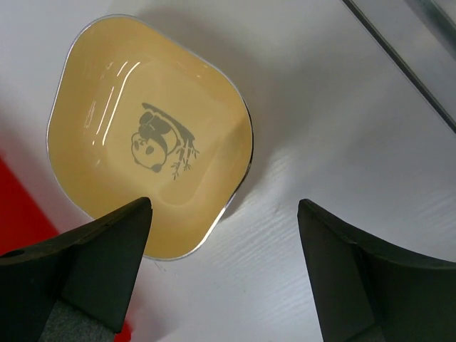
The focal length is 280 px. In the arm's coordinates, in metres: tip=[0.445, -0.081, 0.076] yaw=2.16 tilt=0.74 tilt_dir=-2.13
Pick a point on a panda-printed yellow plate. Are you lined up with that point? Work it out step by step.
Panda-printed yellow plate: at (150, 136)
Going straight down, the gripper lands at: (254, 180)
Error right in the image ≈ -0.082 m
Error up in the image ≈ 0.030 m
Image right, in the arm's axes = (cos(yaw), sin(yaw)) = (cos(2.16), sin(2.16)) = (-0.556, 0.831)
Image up, in the arm's axes = (-sin(yaw), cos(yaw)) = (-0.831, -0.556)
Move = error right · image right + error up · image up = -0.082 · (-0.556, 0.831) + 0.030 · (-0.831, -0.556) = (0.021, -0.085) m
New position = tip + move = (0.445, -0.081) + (0.021, -0.085) = (0.466, -0.166) m
Distance to move = √(0.021² + (-0.085)²) = 0.088 m
Lined up (within 0.02 m)? 0.088 ≥ 0.02, so no
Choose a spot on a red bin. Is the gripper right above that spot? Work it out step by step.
Red bin: at (21, 206)
Going straight down, the gripper lands at: (254, 180)
Error right in the image ≈ -0.220 m
Error up in the image ≈ -0.039 m
Image right, in the arm's axes = (cos(yaw), sin(yaw)) = (cos(2.16), sin(2.16)) = (-0.556, 0.831)
Image up, in the arm's axes = (-sin(yaw), cos(yaw)) = (-0.831, -0.556)
Move = error right · image right + error up · image up = -0.220 · (-0.556, 0.831) + (-0.039) · (-0.831, -0.556) = (0.155, -0.161) m
New position = tip + move = (0.445, -0.081) + (0.155, -0.161) = (0.600, -0.242) m
Distance to move = √(0.155² + (-0.161)²) = 0.223 m
Lined up (within 0.02 m)? 0.223 ≥ 0.02, so no
